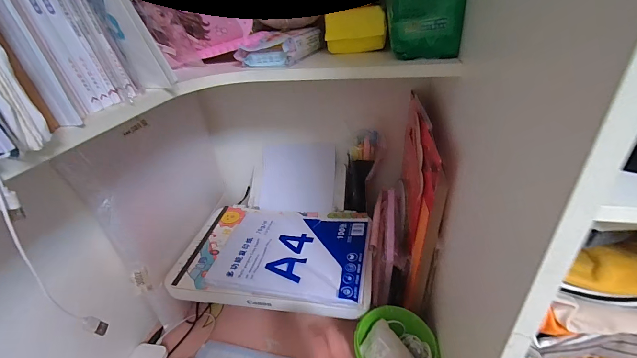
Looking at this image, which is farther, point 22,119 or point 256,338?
point 256,338

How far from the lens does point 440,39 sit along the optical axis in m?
0.426

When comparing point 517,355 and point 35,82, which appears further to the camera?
point 35,82

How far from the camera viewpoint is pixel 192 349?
0.644m

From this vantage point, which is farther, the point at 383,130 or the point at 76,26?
the point at 383,130

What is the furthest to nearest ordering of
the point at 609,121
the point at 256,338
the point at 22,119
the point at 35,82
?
1. the point at 256,338
2. the point at 35,82
3. the point at 22,119
4. the point at 609,121

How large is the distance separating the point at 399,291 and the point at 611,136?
22.98 inches

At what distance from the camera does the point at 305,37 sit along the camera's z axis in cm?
51.7

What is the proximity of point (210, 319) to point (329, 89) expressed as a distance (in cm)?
62.9

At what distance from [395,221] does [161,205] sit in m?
0.519

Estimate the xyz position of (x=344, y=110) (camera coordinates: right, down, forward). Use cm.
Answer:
(6.8, -17.9, 78.7)

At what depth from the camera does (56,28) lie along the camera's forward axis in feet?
0.958

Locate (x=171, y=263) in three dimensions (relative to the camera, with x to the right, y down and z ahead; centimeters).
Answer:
(-33.3, 19.2, 68.5)

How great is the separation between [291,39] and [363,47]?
5.24 inches

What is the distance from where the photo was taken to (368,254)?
639mm

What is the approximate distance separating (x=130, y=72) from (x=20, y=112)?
16.0cm

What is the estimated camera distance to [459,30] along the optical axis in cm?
42.1

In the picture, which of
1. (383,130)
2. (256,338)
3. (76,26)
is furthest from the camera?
(383,130)

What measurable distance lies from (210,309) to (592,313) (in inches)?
28.49

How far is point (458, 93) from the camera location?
0.450 metres

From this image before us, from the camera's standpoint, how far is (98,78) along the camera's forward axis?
0.334 m

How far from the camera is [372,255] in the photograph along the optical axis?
66.5 centimetres

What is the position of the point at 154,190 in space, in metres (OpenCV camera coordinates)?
(-0.356, 0.024, 0.654)
